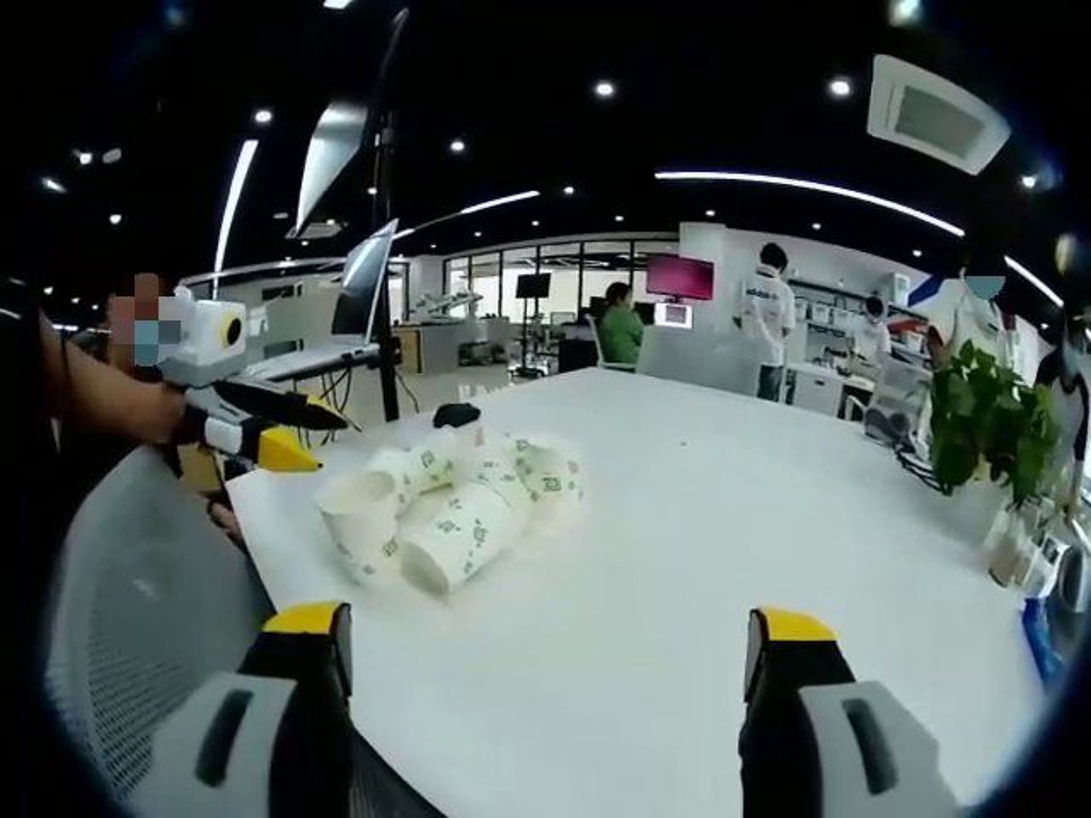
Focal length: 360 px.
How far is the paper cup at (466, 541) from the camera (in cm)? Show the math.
Real span ~ 5.6 cm
Opposite edges: (440, 512), (487, 564)
Apparent span = sqrt((487 - 440)**2 + (564 - 512)**2) = 70 px
Distance from the camera = focal length * real span / apparent span = 360 * 5.6 / 70 = 28.8 cm
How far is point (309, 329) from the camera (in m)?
4.725
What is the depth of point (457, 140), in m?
2.607
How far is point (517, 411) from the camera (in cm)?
76.1
